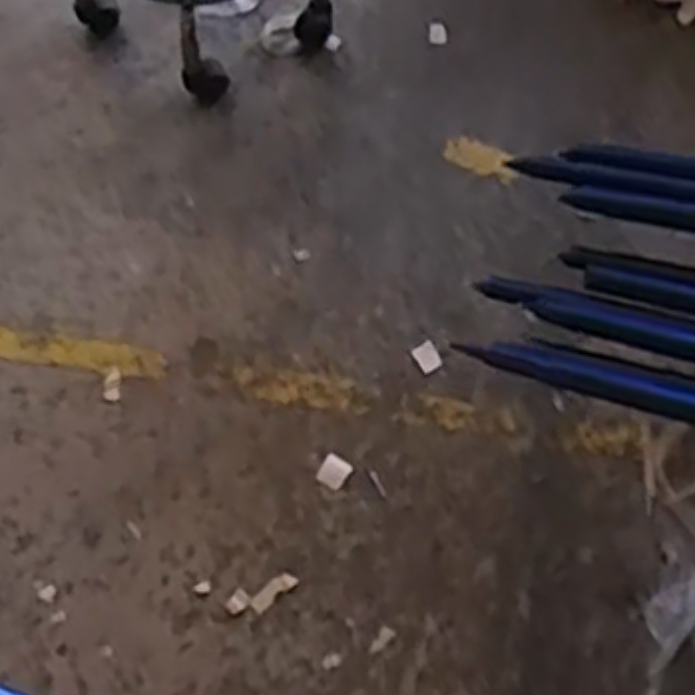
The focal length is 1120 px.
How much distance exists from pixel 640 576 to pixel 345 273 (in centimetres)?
49.9

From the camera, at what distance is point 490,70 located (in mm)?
1552

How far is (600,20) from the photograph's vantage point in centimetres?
160.0

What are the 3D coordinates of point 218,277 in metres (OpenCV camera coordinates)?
(-0.169, -0.091, 1.452)

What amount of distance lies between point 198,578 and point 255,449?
0.161 m

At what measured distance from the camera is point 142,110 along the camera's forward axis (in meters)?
1.574

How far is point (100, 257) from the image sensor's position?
143.9 centimetres

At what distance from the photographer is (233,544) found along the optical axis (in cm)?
129.6

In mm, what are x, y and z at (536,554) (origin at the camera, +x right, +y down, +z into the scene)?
(210, 229, 1314)

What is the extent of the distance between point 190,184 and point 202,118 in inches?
4.81

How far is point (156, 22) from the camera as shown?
1512 mm

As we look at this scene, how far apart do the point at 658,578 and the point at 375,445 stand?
13.43 inches

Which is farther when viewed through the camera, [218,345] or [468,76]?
[468,76]

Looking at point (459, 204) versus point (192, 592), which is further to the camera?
point (459, 204)

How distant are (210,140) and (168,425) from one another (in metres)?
0.391

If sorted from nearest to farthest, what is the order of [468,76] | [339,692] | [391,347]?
[339,692]
[391,347]
[468,76]

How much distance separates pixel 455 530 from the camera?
4.330 ft

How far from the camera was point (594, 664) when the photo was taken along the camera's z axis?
1.256m

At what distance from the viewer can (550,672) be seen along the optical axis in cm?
125.5

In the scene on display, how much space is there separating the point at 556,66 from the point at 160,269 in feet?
2.011

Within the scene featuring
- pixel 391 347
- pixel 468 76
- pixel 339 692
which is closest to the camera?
pixel 339 692

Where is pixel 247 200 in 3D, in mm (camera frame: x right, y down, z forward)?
(-135, -199, 1502)

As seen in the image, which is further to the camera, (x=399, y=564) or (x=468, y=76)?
(x=468, y=76)
